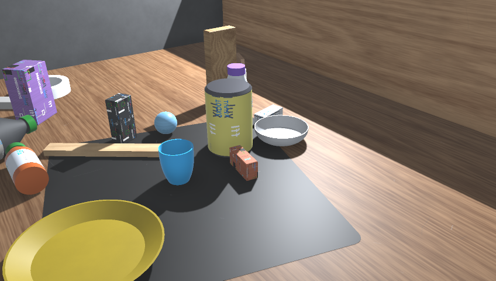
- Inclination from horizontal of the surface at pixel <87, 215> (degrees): 33°
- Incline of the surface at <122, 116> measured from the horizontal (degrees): 89°
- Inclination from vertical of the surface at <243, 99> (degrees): 0°
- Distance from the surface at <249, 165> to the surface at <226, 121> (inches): 3.3 inches
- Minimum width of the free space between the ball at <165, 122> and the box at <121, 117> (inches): 1.3 inches
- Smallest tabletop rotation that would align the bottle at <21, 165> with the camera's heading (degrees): 36°
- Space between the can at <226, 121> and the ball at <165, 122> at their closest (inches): 2.9 inches
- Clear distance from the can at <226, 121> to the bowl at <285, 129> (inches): 0.3 inches
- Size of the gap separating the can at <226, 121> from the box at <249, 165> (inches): 0.4 inches
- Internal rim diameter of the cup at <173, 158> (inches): 1.8 inches
